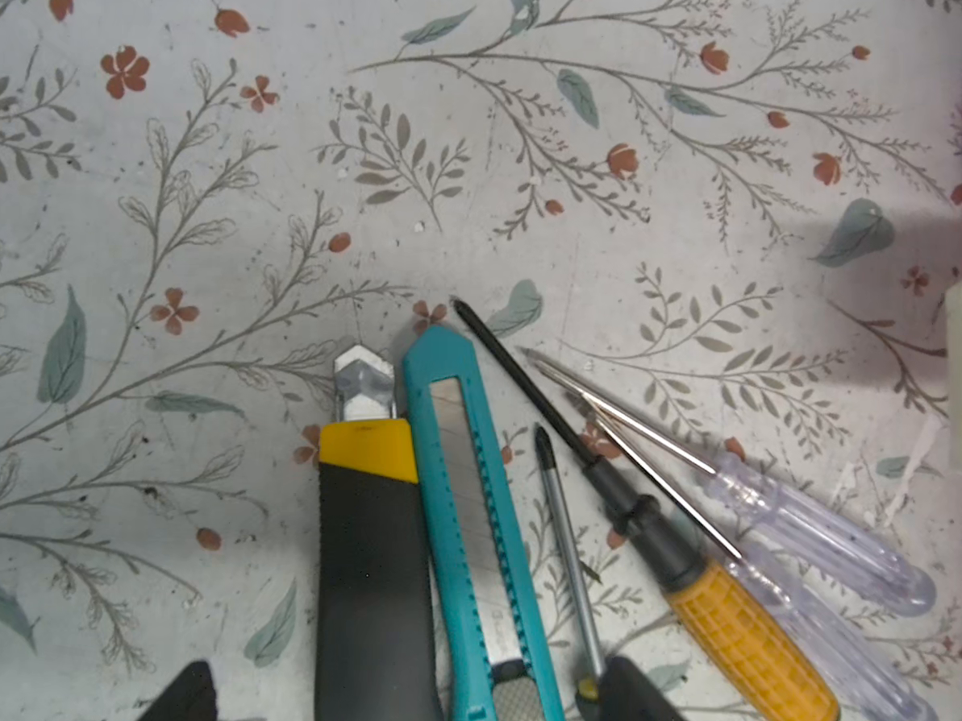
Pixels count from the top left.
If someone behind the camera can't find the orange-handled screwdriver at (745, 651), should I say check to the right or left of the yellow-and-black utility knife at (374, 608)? Right
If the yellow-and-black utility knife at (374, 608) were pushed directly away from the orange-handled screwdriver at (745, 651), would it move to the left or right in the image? Left
